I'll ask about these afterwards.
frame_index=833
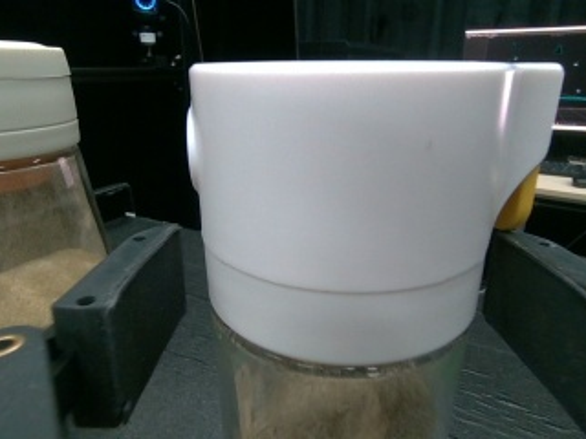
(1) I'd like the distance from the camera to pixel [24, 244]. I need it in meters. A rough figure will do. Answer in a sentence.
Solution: The z-distance from the camera to pixel [24, 244] is 0.14 m.
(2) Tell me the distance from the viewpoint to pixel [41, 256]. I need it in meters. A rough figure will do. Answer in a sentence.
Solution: The picture puts pixel [41, 256] at a depth of 0.14 m.
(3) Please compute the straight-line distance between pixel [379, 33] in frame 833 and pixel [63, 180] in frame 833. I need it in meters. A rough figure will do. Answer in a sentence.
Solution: Pixel [63, 180] in frame 833 lies at a distance from pixel [379, 33] in frame 833 of about 2.82 m.
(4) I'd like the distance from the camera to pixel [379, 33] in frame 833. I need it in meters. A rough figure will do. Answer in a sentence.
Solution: Pixel [379, 33] in frame 833 is at a depth of 2.60 m.
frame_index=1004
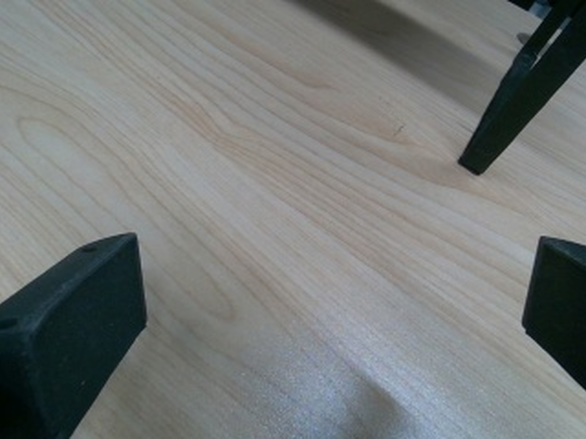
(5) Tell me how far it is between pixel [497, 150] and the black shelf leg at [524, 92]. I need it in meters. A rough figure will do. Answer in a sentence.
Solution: Measured point to point, pixel [497, 150] and the black shelf leg at [524, 92] are 0.03 m apart.
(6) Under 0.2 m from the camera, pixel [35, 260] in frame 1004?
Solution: yes
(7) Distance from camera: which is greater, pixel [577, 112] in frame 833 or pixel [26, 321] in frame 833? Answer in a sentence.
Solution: Of the pair pixel [577, 112] in frame 833 and pixel [26, 321] in frame 833, the one farther out is pixel [577, 112] in frame 833.
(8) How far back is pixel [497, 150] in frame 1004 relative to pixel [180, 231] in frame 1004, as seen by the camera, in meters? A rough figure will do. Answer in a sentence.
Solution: The difference in camera distance, pixel [497, 150] in frame 1004 minus pixel [180, 231] in frame 1004, is 0.04 m.
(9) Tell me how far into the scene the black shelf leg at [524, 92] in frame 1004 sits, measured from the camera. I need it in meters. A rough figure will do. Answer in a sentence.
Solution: Relative to the camera, the black shelf leg at [524, 92] in frame 1004 sits at a depth of 0.15 m.
